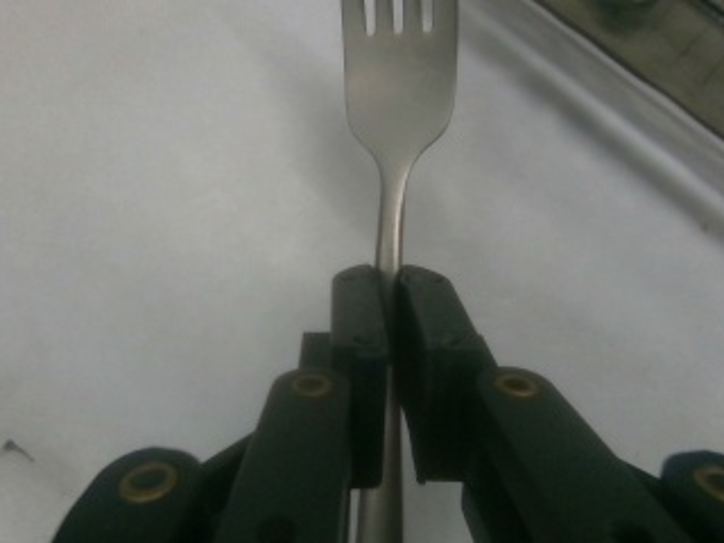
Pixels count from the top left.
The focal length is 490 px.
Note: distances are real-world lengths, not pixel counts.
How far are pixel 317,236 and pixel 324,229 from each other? 0.3 centimeters
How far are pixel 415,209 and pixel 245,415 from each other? 7.5 centimeters
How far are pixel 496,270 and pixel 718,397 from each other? 6.9 centimeters
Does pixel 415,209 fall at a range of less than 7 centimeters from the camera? no
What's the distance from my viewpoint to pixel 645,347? 13.8 centimeters
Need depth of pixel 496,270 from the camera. 13.9 centimeters
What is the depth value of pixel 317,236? 13.9 centimeters
